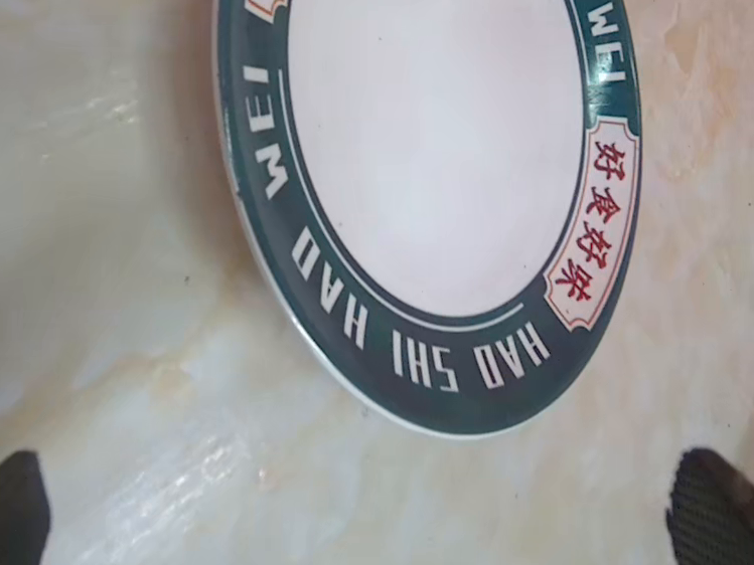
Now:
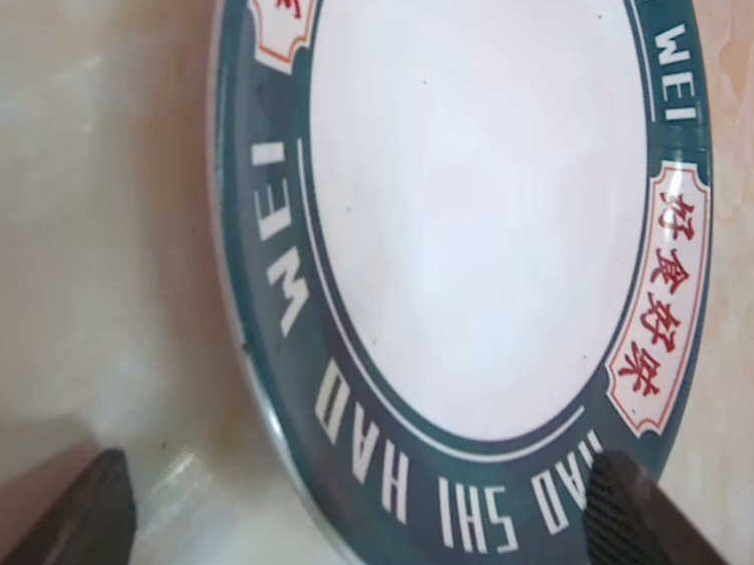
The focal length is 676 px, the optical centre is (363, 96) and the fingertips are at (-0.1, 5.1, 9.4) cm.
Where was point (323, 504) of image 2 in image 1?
[297, 312]
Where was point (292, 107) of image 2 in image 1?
[273, 47]
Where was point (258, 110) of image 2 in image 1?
[246, 42]
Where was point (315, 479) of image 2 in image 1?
[291, 295]
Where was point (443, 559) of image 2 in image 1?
[394, 385]
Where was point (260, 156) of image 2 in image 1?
[249, 75]
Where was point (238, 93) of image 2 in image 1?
[232, 30]
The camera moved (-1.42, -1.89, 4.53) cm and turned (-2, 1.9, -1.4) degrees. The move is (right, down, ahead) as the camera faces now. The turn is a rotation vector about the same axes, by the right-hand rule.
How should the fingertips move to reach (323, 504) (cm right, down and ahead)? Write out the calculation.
In image 1: (297, 312)
Lens distortion: small
Without the rotation = (297, 312) rotated by (2, -1.9, 1.4) degrees = (270, 285)
Parallax in y = 285 − 504 = -219 px
Pixels from centre = 285 − 96 = 189 px
Depth = (focal length × move down − pixels from centre × move ahead) / parallax = (676 × (-1.89) − 189 × 4.53) / (-219) = (-1277.64 − 856.17) / (-219) = -2133.81 / (-219) = 9.7 cm
Right of the camera ≈ -0.6 cm
Down from the camera ≈ 5.5 cm
Offset = (right, down, depth) − fingertips = (-0.6, 5.5, 9.7) − (-0.1, 5.1, 9.4) = (-0.5, 0.4, 0.3) cm
Between the fingers? yes
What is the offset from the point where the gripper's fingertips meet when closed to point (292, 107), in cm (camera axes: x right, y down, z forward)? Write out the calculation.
In image 1: (273, 47)
Lens distortion: small
Without the rotation = (273, 47) rotated by (2, -1.9, 1.4) degrees = (251, 20)
Parallax in y = 20 − 107 = -87 px
Pixels from centre = 20 − 96 = -76 px
Depth = (focal length × move down − pixels from centre × move ahead) / parallax = (676 × (-1.89) − (-76) × 4.53) / (-87) = (-1277.64 − (-344.28)) / (-87) = -933.36 / (-87) = 10.7 cm
Right of the camera = (x − centre x) × depth / focal length = (292 − 363) × 10.7 / 676 = -1.1 cm
Down from the camera = (y − centre y) × depth / focal length = (107 − 96) × 10.7 / 676 = 0.2 cm
Offset = (right, down, depth) − fingertips = (-1.1, 0.2, 10.7) − (-0.1, 5.1, 9.4) = (-1.0, -4.9, 1.3) cm
Between the fingers? no
